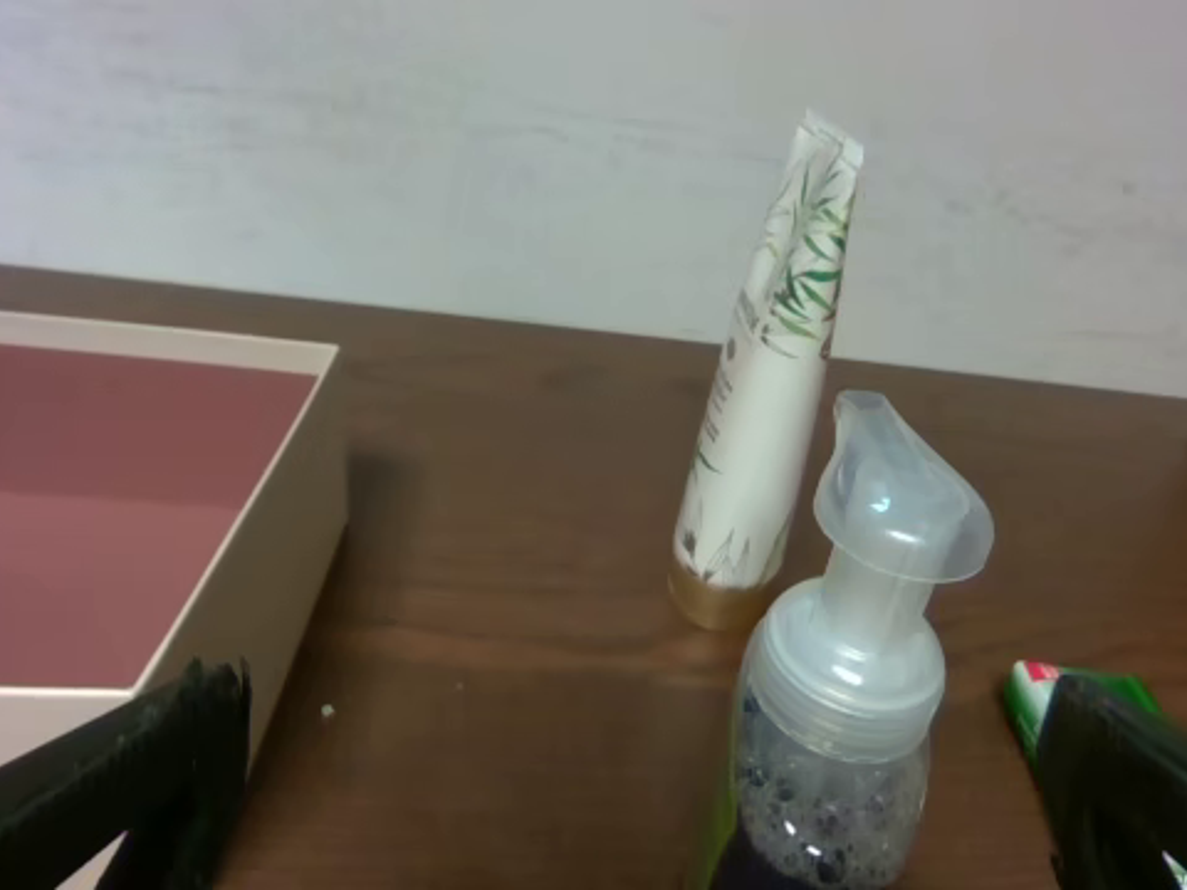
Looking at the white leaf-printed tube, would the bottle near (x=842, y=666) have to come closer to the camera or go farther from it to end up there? Farther
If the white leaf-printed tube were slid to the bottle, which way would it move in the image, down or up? Down
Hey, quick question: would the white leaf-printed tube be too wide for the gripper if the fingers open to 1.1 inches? Yes
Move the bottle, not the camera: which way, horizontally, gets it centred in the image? Left
